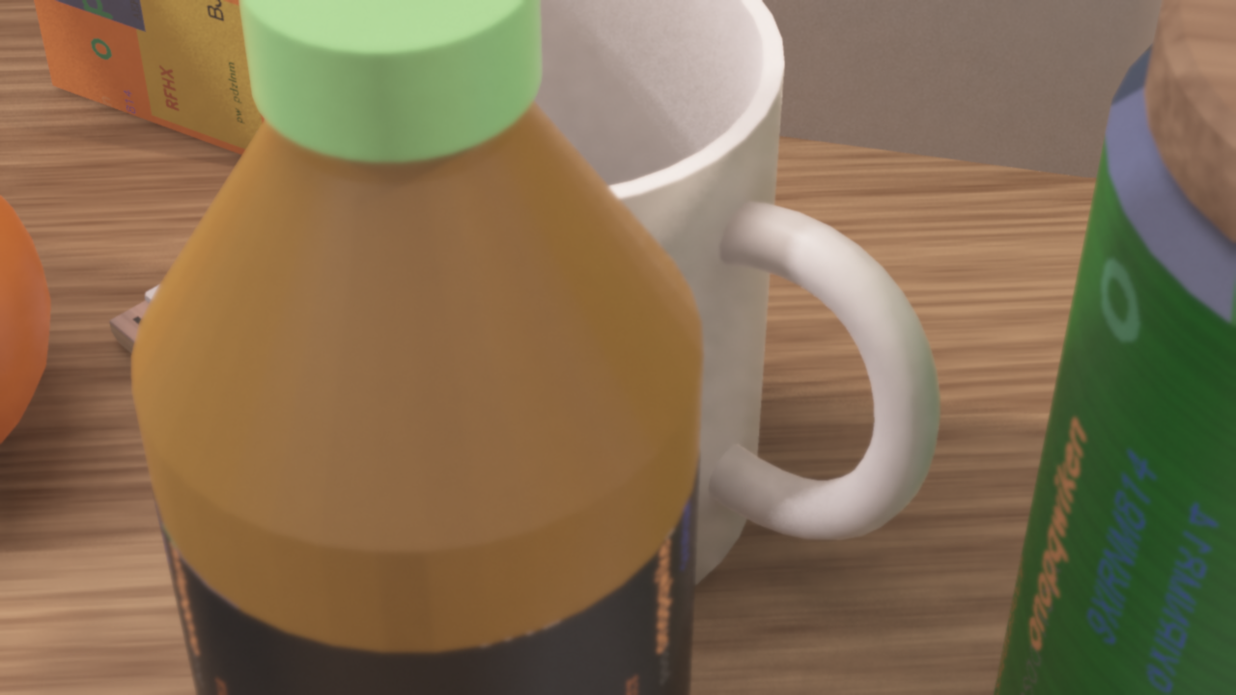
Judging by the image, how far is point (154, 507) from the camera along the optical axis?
0.38 m

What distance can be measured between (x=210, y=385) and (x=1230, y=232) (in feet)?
0.38

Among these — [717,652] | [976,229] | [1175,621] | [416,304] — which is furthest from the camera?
[976,229]

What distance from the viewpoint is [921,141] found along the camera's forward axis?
456 mm

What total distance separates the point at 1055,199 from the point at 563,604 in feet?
0.80

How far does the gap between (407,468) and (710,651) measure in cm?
14.9

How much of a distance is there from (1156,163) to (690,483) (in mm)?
68

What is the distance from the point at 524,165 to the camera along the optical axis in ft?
0.72

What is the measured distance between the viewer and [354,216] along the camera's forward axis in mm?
212

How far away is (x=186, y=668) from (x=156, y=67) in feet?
0.50

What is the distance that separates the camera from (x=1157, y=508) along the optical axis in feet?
0.86

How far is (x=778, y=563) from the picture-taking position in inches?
14.62

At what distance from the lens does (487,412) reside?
0.714 feet

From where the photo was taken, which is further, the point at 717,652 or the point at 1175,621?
the point at 717,652

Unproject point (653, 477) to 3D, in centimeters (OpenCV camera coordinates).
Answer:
(0.4, 1.4, 23.2)

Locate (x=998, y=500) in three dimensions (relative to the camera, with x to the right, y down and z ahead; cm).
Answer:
(6.9, 2.8, 38.3)

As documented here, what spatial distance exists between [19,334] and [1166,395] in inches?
7.94

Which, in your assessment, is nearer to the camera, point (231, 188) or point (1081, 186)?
point (231, 188)

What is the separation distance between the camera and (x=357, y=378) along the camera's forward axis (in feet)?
0.71

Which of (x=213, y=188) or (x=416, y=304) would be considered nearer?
(x=416, y=304)

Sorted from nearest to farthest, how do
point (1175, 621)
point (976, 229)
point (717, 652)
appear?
point (1175, 621) < point (717, 652) < point (976, 229)

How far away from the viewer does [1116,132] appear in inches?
10.34

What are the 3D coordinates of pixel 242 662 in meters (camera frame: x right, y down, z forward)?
(-0.043, 0.036, 0.242)
